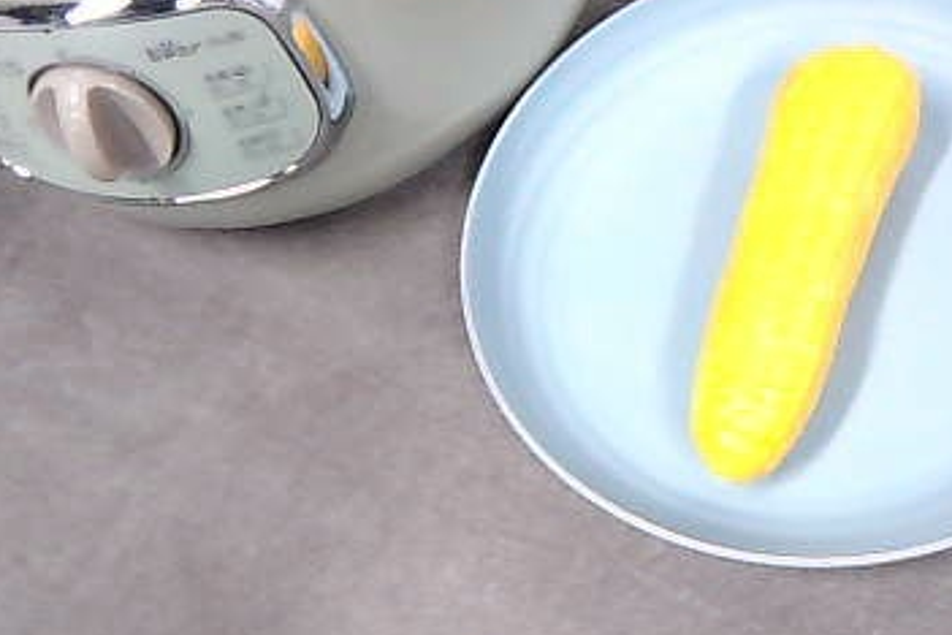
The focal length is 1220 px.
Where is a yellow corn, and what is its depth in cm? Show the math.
Location: (844, 115)
Edges: (725, 475), (867, 47)
Span in the image = sqrt((867 - 725)^2 + (475 - 47)^2) = 451 px
Real span ≈ 13.1 cm
Depth = focal length * real span / span in the image = 1220 * 13.1 / 451 = 35.4 cm
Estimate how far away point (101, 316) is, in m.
0.422
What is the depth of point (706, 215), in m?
0.381
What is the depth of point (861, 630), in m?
0.327
